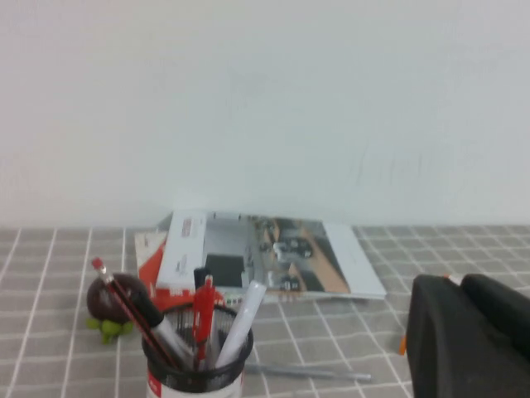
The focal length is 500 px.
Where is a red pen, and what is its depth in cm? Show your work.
Location: (204, 294)
Opposite edges: (197, 369), (206, 276)
Span in pixels = √((206 - 197)² + (369 - 276)²) = 93 px
Real span ≈ 7.9 cm
Depth = focal length · real span / span in pixels = 500 · 7.9 / 93 = 42.5 cm
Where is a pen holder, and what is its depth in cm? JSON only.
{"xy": [168, 381], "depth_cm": 39.6}
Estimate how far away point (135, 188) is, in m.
0.754
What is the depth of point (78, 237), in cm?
76.1
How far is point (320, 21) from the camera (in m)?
0.681
